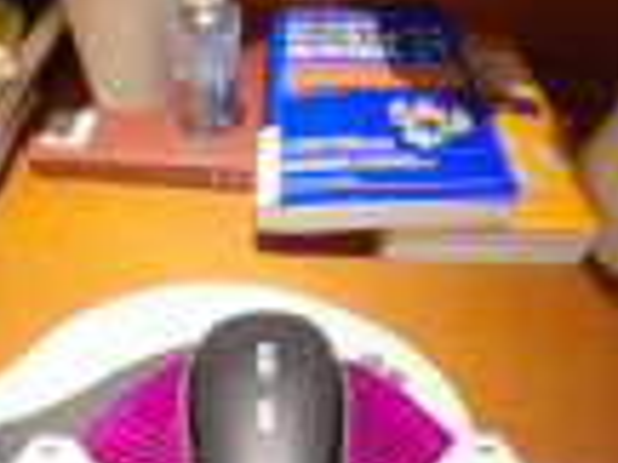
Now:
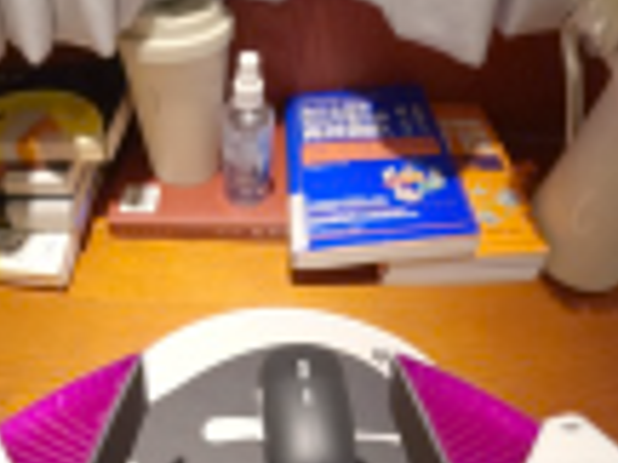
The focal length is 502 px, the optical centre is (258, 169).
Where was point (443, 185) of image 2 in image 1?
[470, 128]
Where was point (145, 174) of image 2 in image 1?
[82, 99]
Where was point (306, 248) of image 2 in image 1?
[277, 203]
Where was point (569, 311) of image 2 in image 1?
[617, 308]
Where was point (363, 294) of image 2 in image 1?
[353, 270]
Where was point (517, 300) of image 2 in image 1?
[556, 289]
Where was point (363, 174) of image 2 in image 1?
[363, 107]
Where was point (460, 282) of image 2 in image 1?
[484, 262]
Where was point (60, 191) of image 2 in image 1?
out of view
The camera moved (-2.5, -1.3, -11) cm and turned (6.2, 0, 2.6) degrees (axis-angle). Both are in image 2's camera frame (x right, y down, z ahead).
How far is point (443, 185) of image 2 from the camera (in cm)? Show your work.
Same point in image 1: (470, 128)
Lens distortion: too large to triangulate
Depth by eye ≈ 40.1 cm
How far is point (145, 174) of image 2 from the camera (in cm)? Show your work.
Same point in image 1: (82, 99)
Lens distortion: too large to triangulate
Depth by eye ≈ 46.5 cm
